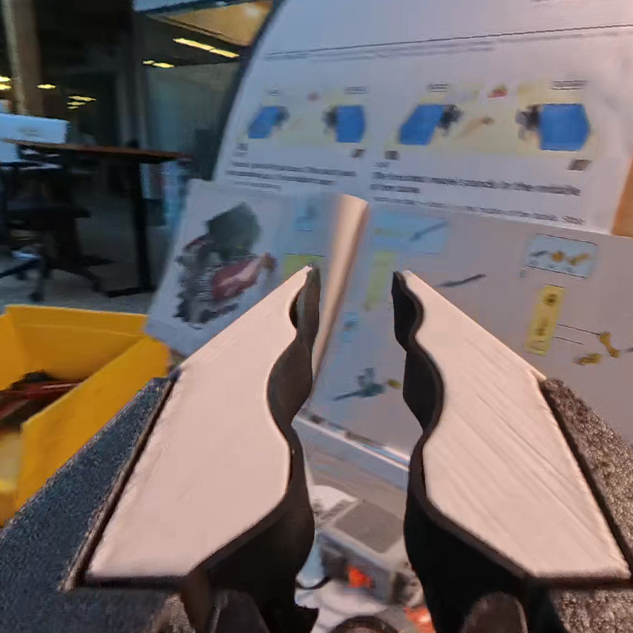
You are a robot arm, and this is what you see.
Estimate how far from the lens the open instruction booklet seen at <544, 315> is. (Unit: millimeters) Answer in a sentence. From the lens, the open instruction booklet seen at <544, 315> is about 226 millimeters away.
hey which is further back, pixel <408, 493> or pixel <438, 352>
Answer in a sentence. Checking pixel <408, 493> against pixel <438, 352>, the farther from the camera turns out to be pixel <438, 352>.
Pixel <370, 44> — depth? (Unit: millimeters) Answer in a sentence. Along the camera's viewing axis, pixel <370, 44> is 333 millimeters out.
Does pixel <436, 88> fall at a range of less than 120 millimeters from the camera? No.
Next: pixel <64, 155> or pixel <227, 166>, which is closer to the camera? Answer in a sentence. Between pixel <64, 155> and pixel <227, 166>, the one that comes first in depth is pixel <227, 166>.
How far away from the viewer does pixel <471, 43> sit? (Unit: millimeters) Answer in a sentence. The distance between the camera and pixel <471, 43> comes out to 288 millimeters.
